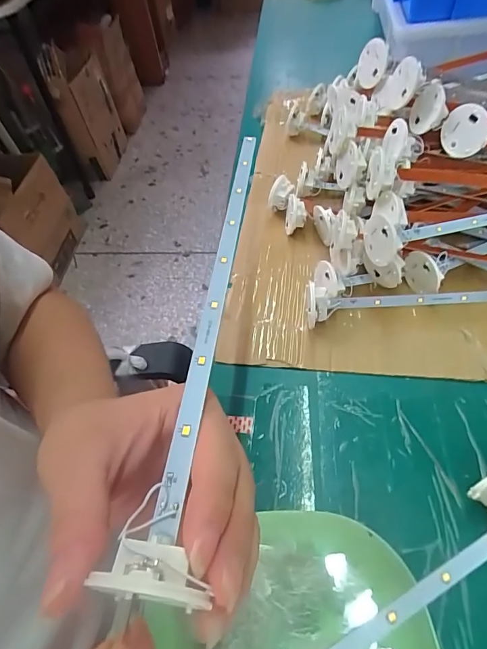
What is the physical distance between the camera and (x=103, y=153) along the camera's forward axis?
198.1 centimetres

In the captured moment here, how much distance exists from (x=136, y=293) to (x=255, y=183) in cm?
108.9

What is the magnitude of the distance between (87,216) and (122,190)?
0.844 ft

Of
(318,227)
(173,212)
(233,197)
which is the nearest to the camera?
(233,197)

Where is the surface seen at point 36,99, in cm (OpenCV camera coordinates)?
(-85.8, -93.1, 163.6)

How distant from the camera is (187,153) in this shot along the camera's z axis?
2.18 meters

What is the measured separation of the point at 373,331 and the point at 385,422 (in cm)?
7.8

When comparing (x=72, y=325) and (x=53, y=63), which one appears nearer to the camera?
(x=72, y=325)

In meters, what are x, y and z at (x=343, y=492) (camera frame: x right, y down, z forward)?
(0.065, 0.109, 0.263)

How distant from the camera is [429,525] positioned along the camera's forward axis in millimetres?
247

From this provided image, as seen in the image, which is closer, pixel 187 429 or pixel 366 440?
pixel 187 429

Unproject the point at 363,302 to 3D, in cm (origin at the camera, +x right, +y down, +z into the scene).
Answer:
(9.7, -1.8, 32.6)

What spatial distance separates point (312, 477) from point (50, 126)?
1909 mm

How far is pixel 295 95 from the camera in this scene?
0.59 meters

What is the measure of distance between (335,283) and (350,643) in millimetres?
231

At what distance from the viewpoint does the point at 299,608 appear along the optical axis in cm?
22.6

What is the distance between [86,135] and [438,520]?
2103 millimetres

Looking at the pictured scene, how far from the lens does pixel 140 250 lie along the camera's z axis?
164.8 cm

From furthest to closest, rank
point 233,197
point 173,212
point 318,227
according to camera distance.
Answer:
point 173,212 > point 318,227 > point 233,197

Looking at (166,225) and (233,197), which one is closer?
(233,197)

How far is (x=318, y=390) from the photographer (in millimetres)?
308

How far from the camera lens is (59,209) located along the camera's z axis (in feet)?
5.13

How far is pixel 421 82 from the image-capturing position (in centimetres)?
34.1
